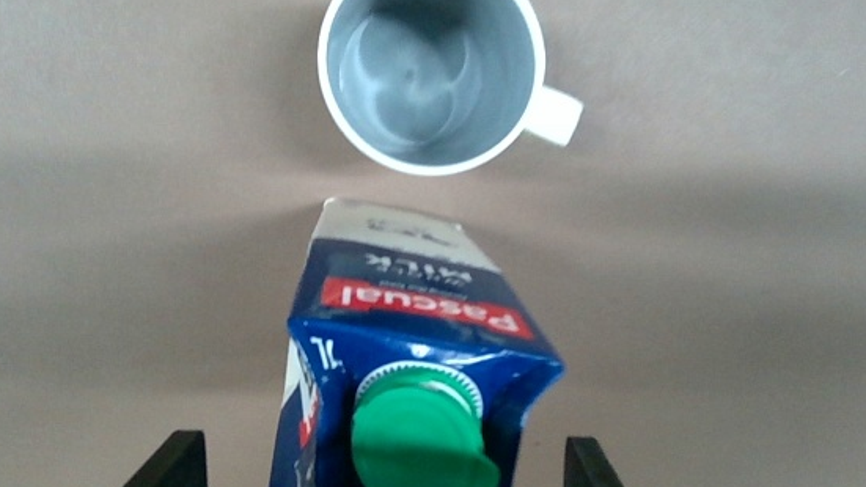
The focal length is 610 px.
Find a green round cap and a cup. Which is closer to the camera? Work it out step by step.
Green round cap: at (421, 461), depth ≈ 14.2 cm
Cup: at (431, 51), depth ≈ 30.8 cm
Comparison: 14.2 < 30.8
Answer: green round cap
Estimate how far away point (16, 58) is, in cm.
29.4
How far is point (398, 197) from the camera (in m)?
0.325
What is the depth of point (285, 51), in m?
0.305
